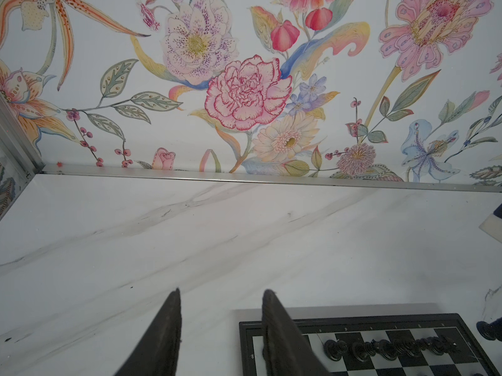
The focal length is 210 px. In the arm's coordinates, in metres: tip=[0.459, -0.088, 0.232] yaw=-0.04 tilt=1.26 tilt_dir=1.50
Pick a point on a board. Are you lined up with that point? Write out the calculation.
Board: pixel (468, 362)
Spot straight below the gripper: (202, 371)
Offset right in the image ≈ 0.330 m
Offset up in the image ≈ 0.006 m
Image right, in the arm's axes = (cos(yaw), sin(yaw)) = (cos(-0.04), sin(-0.04)) = (0.999, -0.040)
Image up, in the arm's axes = (-sin(yaw), cos(yaw)) = (0.040, 0.999)
Move = offset right × image right + offset up × image up = 0.330 × (0.999, -0.040) + 0.006 × (0.040, 0.999) = (0.330, -0.007) m
Target = tip + move = (0.459, -0.088) + (0.330, -0.007) = (0.789, -0.095) m
Distance to move = √(0.330² + (-0.007)²) = 0.330 m
Lined up (within 0.02 m)? 0.330 ≥ 0.02, so no
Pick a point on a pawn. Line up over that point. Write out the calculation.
Pawn: pixel (335, 347)
Spot straight below the gripper: (202, 371)
Offset right in the image ≈ 0.156 m
Offset up in the image ≈ 0.017 m
Image right, in the arm's axes = (cos(yaw), sin(yaw)) = (cos(-0.04), sin(-0.04)) = (0.999, -0.040)
Image up, in the arm's axes = (-sin(yaw), cos(yaw)) = (0.040, 0.999)
Move = offset right × image right + offset up × image up = 0.156 × (0.999, -0.040) + 0.017 × (0.040, 0.999) = (0.157, 0.011) m
Target = tip + move = (0.459, -0.088) + (0.157, 0.011) = (0.616, -0.077) m
Distance to move = √(0.157² + 0.011²) = 0.157 m
Lined up before moving (within 0.02 m)? 0.157 ≥ 0.02, so no
